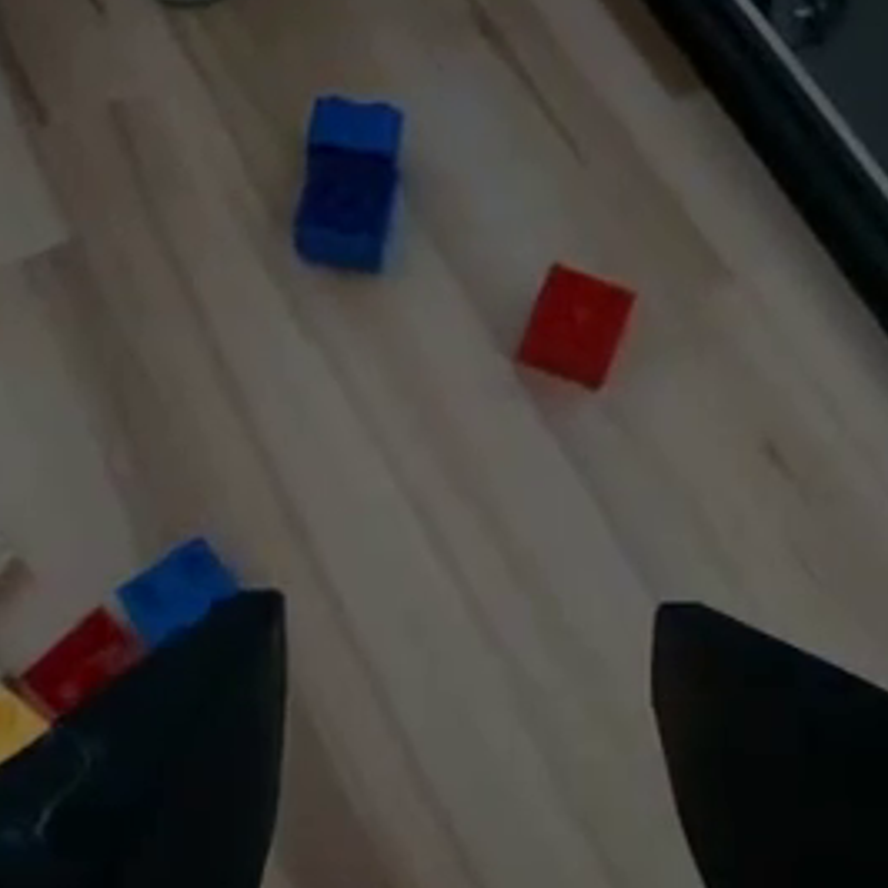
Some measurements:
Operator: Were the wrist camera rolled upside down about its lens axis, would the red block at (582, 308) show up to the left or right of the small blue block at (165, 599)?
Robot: left
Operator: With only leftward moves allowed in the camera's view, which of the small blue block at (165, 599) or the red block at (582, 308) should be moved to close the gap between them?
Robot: the red block
